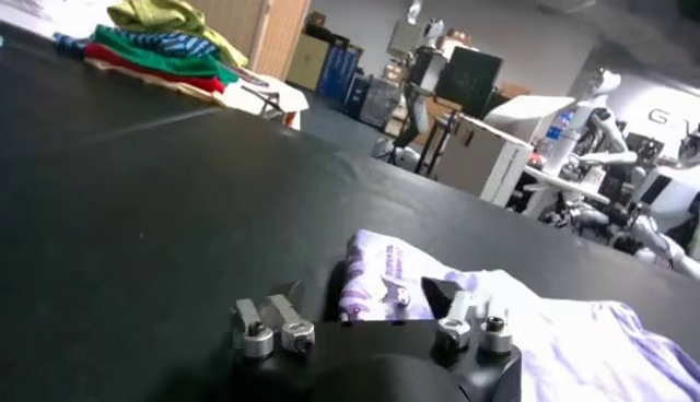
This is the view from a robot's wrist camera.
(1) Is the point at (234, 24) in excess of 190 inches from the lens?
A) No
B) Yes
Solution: A
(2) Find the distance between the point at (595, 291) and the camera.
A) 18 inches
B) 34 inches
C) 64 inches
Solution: A
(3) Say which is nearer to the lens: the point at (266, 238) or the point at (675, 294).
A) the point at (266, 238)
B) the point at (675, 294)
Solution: A
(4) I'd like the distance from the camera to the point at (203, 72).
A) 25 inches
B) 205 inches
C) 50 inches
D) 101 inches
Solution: A
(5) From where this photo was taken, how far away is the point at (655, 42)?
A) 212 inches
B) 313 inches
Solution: A
